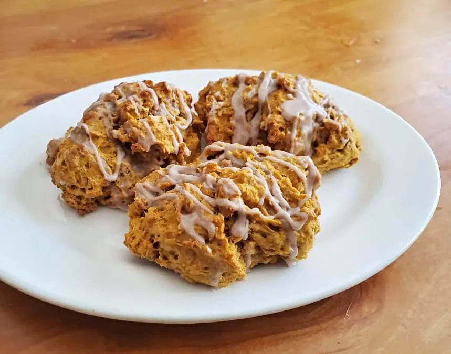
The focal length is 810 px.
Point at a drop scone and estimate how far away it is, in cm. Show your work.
Pixel: (227, 213)
Edges: (126, 235), (315, 194)
Size in the image = √((315 - 126)² + (235 - 194)²) = 193 px
Actual size ≈ 9.0 cm
Depth = focal length · actual size / size in the image = 810 · 9.0 / 193 = 37.8 cm
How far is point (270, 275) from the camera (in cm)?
37.6
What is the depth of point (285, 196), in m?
0.39
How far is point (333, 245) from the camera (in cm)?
39.5
